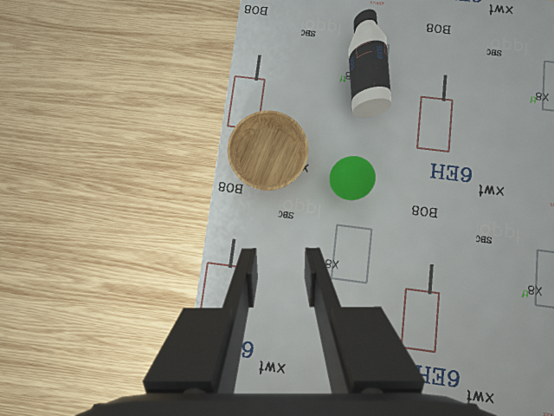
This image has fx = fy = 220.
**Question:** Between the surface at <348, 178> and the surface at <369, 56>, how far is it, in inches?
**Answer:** 6

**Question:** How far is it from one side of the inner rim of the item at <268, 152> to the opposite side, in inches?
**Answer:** 4

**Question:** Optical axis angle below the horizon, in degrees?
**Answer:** 85

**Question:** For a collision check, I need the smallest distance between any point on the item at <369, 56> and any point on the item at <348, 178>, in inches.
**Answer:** 3

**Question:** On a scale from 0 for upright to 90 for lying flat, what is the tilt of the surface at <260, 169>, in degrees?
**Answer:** 90

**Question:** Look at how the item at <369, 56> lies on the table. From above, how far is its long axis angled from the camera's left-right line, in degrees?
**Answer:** 88

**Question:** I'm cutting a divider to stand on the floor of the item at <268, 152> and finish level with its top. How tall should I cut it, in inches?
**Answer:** 1

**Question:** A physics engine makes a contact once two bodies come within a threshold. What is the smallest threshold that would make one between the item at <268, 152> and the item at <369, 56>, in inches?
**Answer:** 3

